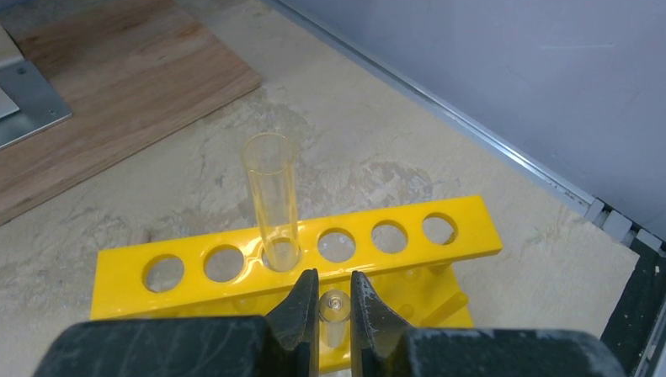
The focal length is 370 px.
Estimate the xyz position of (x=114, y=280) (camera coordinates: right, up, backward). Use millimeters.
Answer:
(-115, -48, -192)

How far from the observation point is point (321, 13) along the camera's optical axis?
1.672 feet

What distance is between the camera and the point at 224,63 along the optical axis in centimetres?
40.3

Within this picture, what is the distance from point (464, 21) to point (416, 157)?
0.509 feet

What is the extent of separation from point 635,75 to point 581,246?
15.3cm

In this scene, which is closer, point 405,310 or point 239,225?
point 405,310

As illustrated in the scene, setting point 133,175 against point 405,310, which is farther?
point 133,175

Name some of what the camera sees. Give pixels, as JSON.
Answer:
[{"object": "thin clear tube", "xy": [333, 307]}, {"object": "yellow holed rack", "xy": [375, 236]}]

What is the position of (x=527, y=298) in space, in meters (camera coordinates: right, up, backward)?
(0.159, -0.090, -0.292)

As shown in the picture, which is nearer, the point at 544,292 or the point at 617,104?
the point at 544,292

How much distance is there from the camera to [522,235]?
0.323 meters

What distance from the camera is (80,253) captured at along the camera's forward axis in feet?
0.959

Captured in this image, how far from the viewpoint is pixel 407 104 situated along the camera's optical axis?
1.323ft

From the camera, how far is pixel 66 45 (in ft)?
1.325

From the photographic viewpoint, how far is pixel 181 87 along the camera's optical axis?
38.0cm

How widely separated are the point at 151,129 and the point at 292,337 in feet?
1.076

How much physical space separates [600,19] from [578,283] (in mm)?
221

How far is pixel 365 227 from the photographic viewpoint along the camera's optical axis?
217mm
